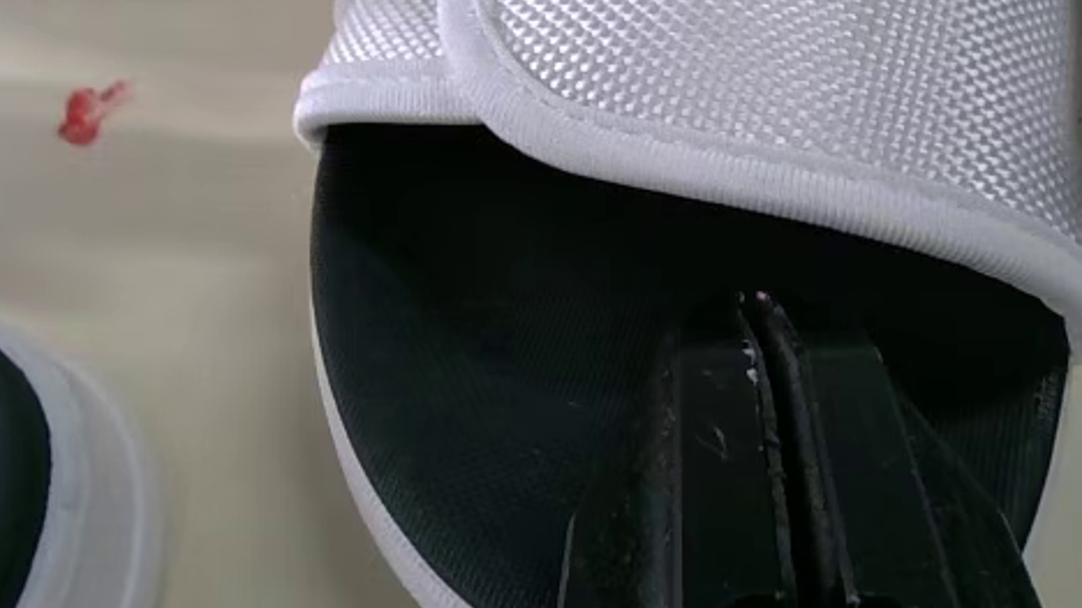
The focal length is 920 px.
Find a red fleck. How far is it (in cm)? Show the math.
Pixel: (89, 105)
Opposite edges: (64, 140), (104, 89)
Span in the image = sqrt((104 - 64)**2 + (140 - 89)**2) = 65 px
Physical span ~ 1.0 cm
Distance = focal length * physical span / span in the image = 920 * 1.0 / 65 = 14.2 cm
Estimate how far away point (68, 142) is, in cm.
14.4
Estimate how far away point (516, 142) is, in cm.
8.8
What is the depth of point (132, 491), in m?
0.11
